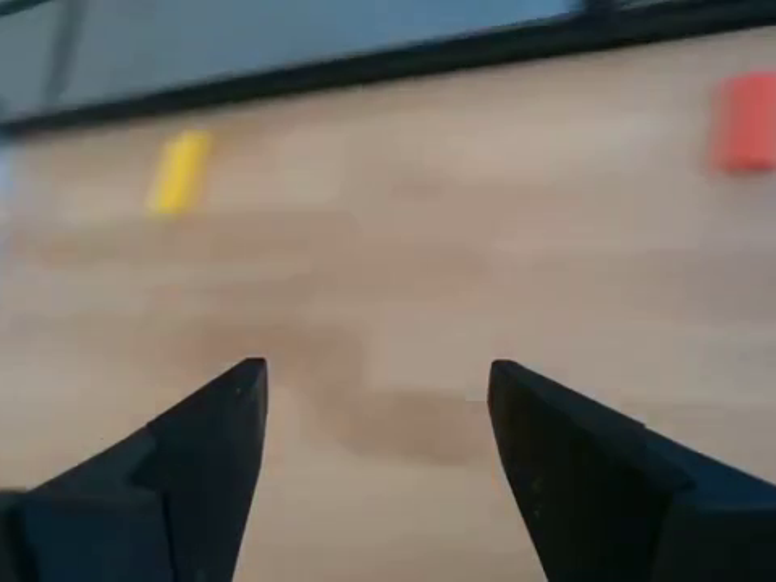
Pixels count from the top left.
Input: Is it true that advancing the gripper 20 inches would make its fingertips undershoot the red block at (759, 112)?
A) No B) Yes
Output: A) No
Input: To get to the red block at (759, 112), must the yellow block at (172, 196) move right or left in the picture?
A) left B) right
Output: B) right
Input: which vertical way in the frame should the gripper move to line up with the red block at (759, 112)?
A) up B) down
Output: A) up
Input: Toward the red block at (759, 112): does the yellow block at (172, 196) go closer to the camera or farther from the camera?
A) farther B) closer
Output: B) closer
